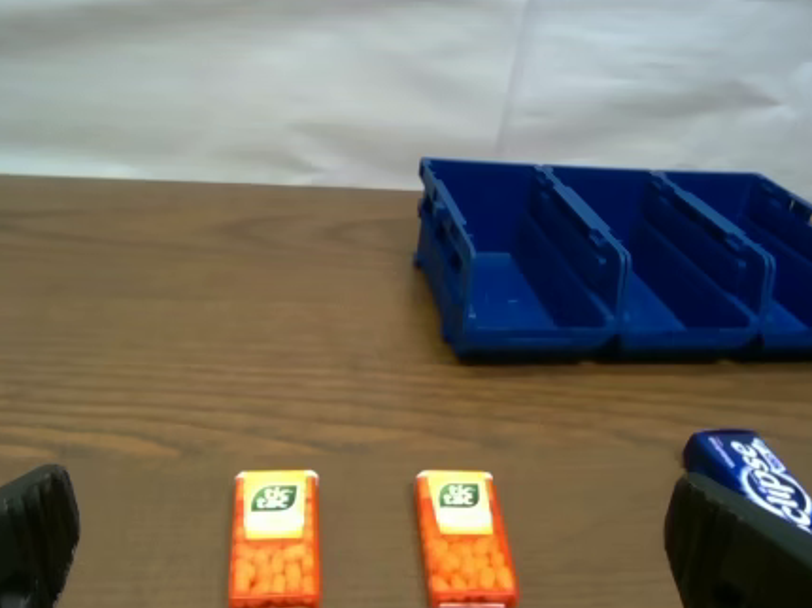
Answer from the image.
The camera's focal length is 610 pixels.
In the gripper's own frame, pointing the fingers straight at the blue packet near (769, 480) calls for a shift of 19.0 centimeters right and 14.4 centimeters down.
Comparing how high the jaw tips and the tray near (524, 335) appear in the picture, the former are lower.
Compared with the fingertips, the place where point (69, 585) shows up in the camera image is lower.
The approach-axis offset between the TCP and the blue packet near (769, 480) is 16.3 centimeters.
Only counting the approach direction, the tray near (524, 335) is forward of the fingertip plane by 25.1 centimeters.
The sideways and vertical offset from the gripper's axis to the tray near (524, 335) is 8.3 centimeters right and 11.9 centimeters down.
